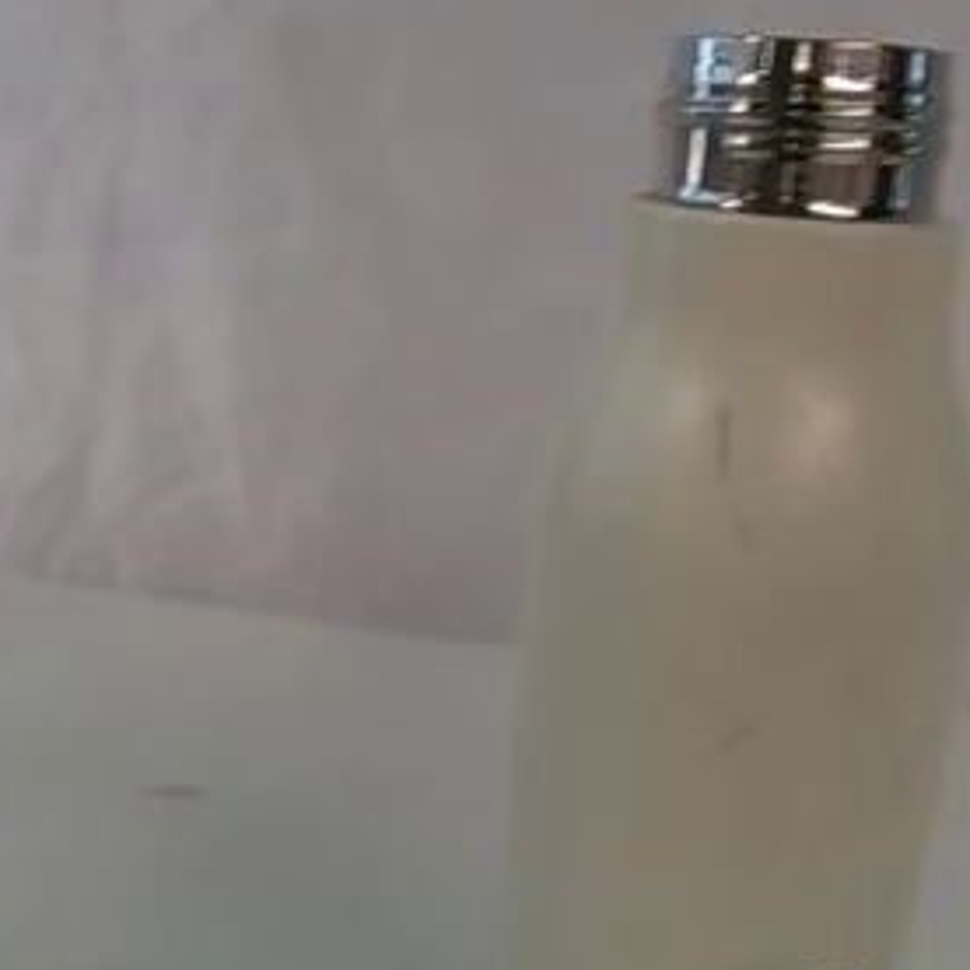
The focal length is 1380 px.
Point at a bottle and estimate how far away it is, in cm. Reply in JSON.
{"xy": [747, 639], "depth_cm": 17.9}
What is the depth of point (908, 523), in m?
0.181
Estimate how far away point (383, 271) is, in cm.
61.5
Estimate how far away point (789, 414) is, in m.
0.175
